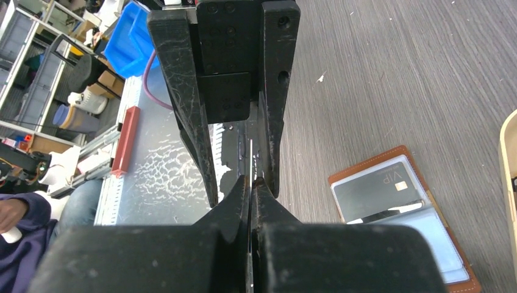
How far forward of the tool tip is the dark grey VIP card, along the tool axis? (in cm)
7
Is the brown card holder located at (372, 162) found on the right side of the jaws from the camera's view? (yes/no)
yes
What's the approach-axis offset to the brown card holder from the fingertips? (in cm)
11
